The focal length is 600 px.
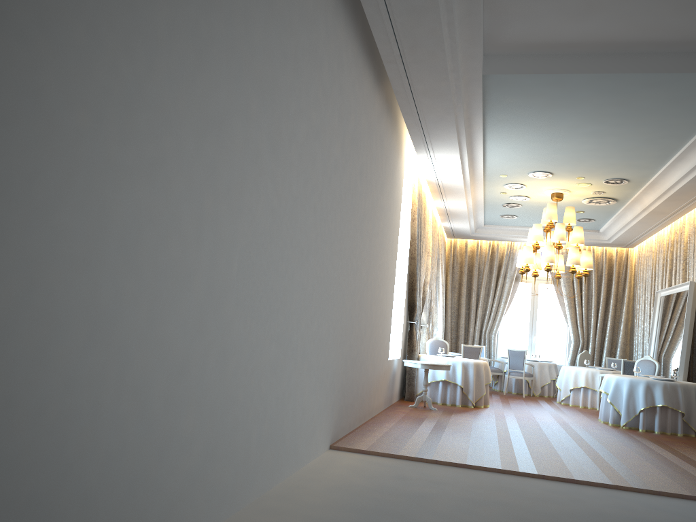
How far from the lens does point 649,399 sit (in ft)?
32.1

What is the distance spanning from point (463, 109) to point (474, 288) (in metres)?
9.71

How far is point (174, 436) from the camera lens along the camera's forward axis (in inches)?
118

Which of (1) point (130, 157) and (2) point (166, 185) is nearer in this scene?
(1) point (130, 157)

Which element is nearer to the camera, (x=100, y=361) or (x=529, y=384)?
(x=100, y=361)

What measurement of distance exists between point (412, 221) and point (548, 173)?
258 centimetres

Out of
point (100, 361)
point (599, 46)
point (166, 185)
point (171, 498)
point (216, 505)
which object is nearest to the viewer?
point (100, 361)

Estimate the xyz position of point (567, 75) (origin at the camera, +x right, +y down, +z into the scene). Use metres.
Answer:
(2.53, -2.14, 6.94)

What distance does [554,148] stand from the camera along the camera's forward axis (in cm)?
952

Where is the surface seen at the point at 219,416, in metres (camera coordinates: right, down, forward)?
(-0.75, 0.90, 3.51)

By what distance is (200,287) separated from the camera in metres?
3.17

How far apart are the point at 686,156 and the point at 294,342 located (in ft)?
24.4

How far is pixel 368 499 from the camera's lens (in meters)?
4.42

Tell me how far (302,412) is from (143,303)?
274 centimetres

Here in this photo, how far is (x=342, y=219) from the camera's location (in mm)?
6076

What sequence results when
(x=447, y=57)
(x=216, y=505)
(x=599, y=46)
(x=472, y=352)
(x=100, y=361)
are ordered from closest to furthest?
(x=100, y=361)
(x=216, y=505)
(x=447, y=57)
(x=599, y=46)
(x=472, y=352)

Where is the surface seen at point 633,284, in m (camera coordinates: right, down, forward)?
(7.71, 0.63, 16.29)

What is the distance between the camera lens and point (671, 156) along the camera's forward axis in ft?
30.8

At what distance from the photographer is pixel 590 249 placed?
54.2ft

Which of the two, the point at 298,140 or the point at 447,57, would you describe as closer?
the point at 298,140

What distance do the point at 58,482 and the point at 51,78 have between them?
143cm

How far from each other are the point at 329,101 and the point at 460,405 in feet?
23.4

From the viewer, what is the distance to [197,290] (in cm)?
314
